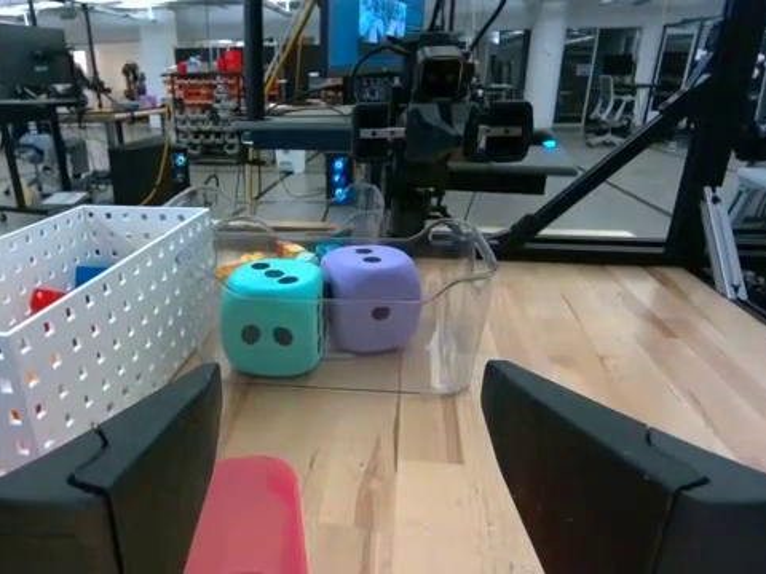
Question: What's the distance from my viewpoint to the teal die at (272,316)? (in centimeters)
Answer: 41.7 cm.

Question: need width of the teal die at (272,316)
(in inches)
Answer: 3.3 in.

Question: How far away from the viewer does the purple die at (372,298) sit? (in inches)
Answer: 18.0 in.

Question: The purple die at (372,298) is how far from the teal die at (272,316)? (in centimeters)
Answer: 9.5 cm.

